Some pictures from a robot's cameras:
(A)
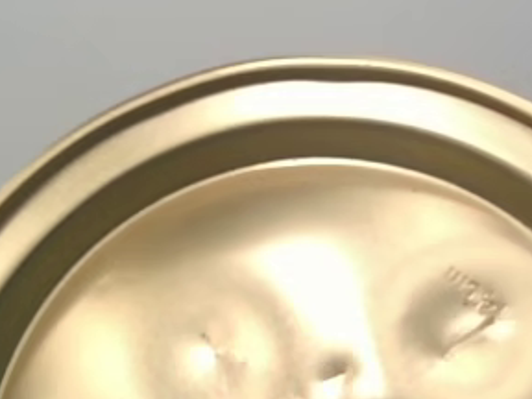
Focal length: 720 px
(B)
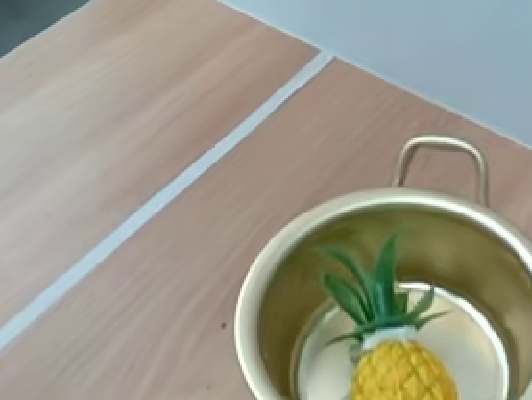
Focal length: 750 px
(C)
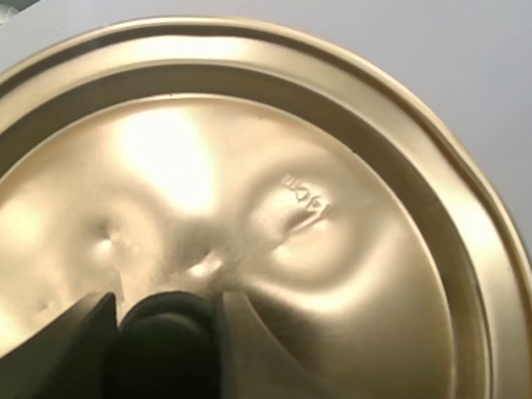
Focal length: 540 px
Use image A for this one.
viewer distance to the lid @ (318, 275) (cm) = 14
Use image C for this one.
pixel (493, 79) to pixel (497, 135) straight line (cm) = 4
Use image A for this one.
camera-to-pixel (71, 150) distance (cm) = 15
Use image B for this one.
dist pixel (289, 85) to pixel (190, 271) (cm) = 19
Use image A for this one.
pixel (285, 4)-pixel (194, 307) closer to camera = pixel (194, 307)
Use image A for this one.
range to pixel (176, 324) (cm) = 15
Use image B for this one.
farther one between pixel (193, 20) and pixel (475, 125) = pixel (193, 20)
